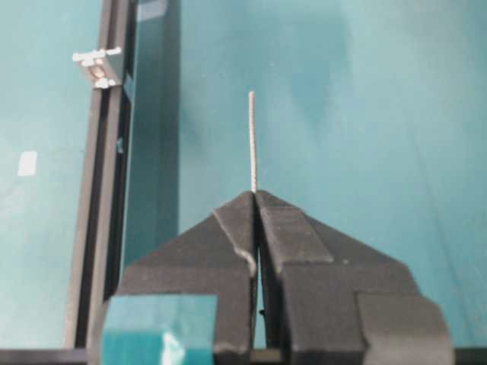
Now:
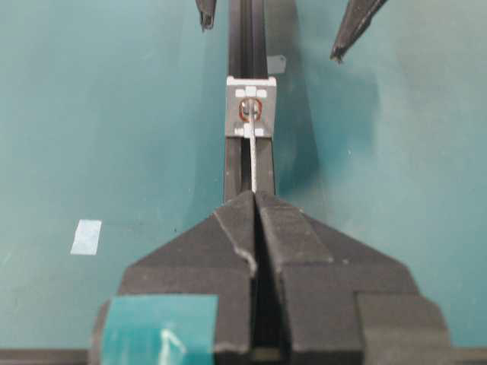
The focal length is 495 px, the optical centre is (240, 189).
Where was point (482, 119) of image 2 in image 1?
[310, 31]
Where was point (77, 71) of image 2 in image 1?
[16, 42]
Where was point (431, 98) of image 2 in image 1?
[275, 19]
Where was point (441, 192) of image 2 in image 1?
[263, 98]
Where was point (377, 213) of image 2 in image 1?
[215, 121]
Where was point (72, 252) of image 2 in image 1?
[19, 174]
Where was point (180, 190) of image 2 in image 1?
[86, 123]
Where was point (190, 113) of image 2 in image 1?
hidden
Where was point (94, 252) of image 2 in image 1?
[33, 172]
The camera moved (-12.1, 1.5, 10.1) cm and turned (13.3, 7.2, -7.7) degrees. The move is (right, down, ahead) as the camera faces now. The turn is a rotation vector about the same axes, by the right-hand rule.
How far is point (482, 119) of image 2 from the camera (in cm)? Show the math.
Same point in image 1: (310, 31)
Lens distortion: small
Without the rotation = (310, 31) rotated by (-13.3, -7.2, 7.7) degrees = (258, 158)
Parallax in x = 258 - 482 = -224 px
Pixels from centre = 258 - 240 = 18 px
Depth = (focal length · move right - pixels from centre · move ahead) / parallax = (495 · (-12.1) - 18 · 10.1) / (-224) = (-5989.5 - 181.8) / (-224) = -6171.3 / (-224) = 27.6 cm
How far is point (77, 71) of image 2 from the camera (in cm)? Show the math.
Same point in image 1: (16, 42)
Lens distortion: small
Without the rotation = (16, 42) rotated by (-13.3, -7.2, 7.7) degrees = (-35, 123)
Parallax in x = -35 - 77 = -112 px
Pixels from centre = -35 - 240 = -275 px
Depth = (focal length · move right - pixels from centre · move ahead) / parallax = (495 · (-12.1) - (-275) · 10.1) / (-112) = (-5989.5 - (-2777.5)) / (-112) = -3212 / (-112) = 28.7 cm
